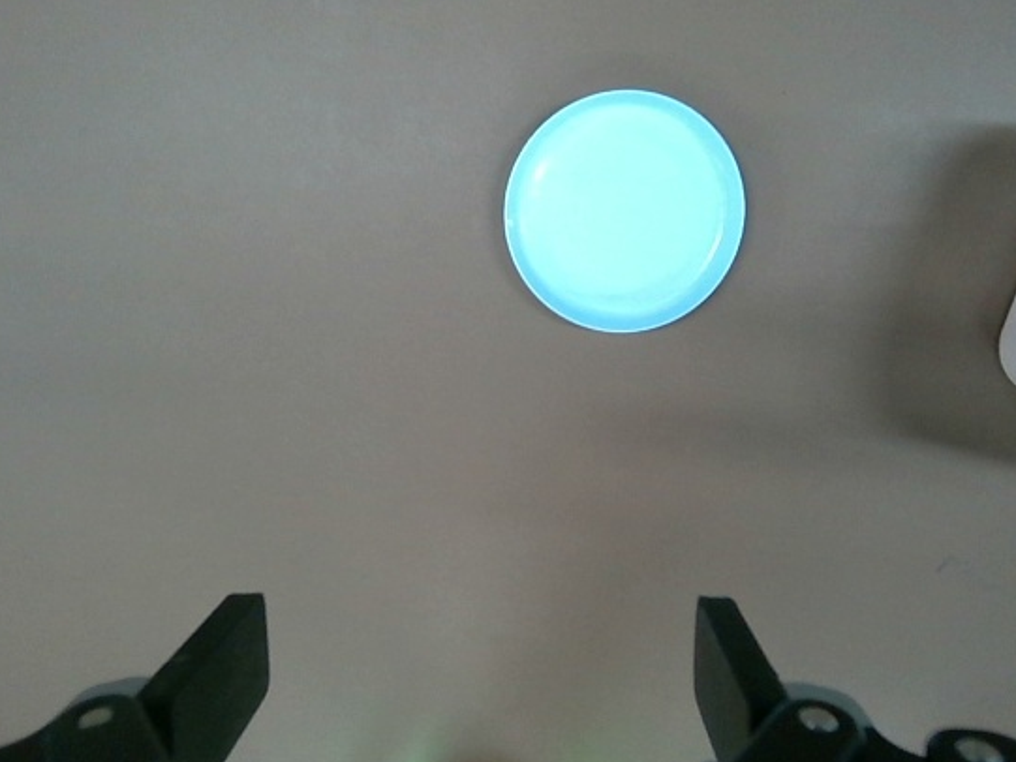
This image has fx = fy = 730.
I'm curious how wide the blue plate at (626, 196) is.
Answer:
About 7.3 inches across.
